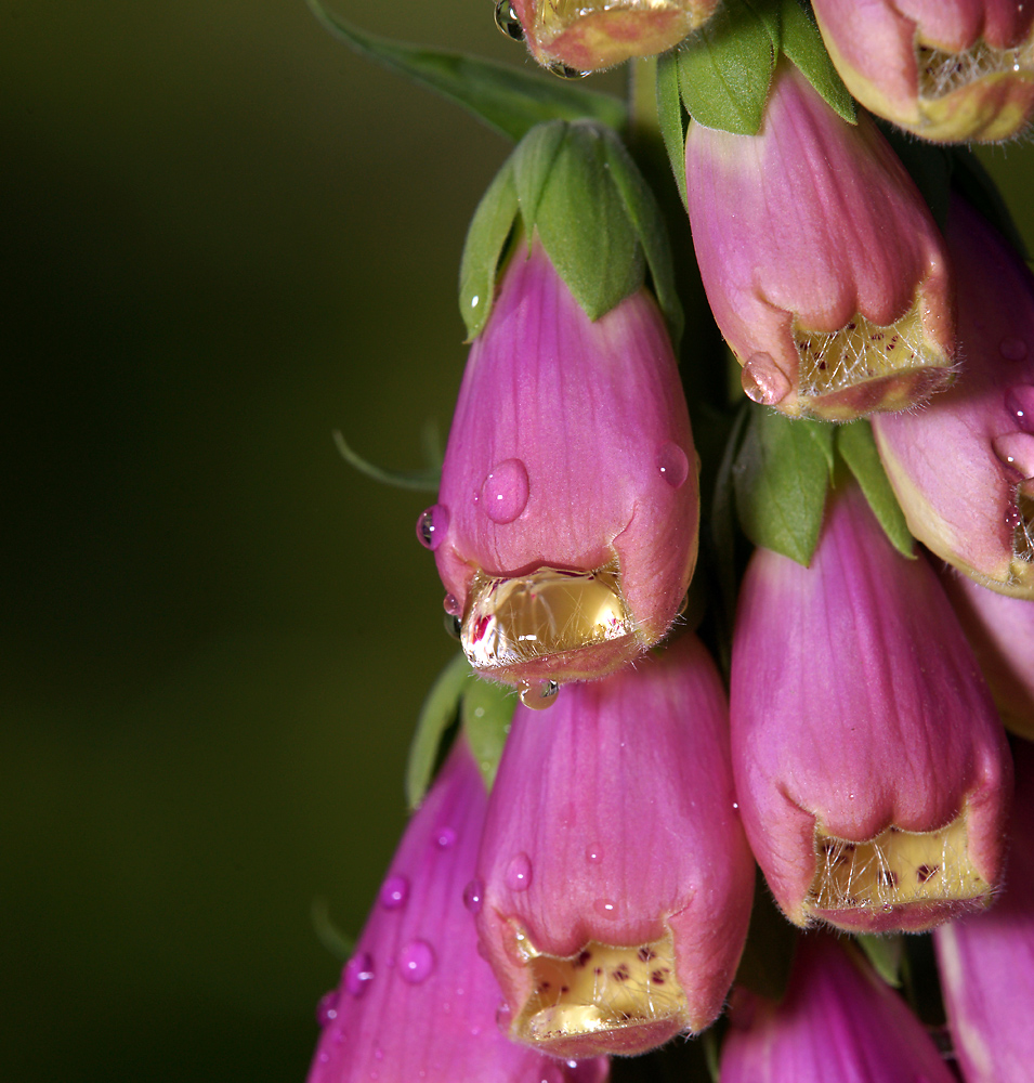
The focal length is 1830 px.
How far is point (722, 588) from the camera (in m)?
0.167
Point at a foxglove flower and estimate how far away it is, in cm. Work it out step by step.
Location: (565, 483)
Opposite edges: (542, 249), (555, 678)
Size in the image = sqrt((555 - 542)^2 + (678 - 249)^2) = 429 px
Real size: about 3.4 cm
Depth = focal length * real size / size in the image = 1830 * 3.4 / 429 = 14.5 cm
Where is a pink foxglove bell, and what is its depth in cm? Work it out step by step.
Location: (864, 736)
Opposite edges: (832, 496), (903, 928)
Size in the image = sqrt((903 - 832)^2 + (928 - 496)^2) = 438 px
Real size: about 3.6 cm
Depth = focal length * real size / size in the image = 1830 * 3.6 / 438 = 15.0 cm
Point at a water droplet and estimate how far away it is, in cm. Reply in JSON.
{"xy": [505, 492], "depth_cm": 14.3}
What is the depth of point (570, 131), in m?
0.164
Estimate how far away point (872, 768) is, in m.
0.146
